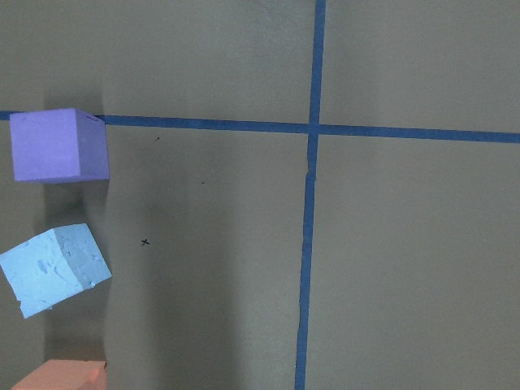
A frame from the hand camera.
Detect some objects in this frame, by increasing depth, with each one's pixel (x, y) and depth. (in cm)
- purple cube: [62, 145]; 32.5 cm
- light blue cube: [58, 264]; 32.8 cm

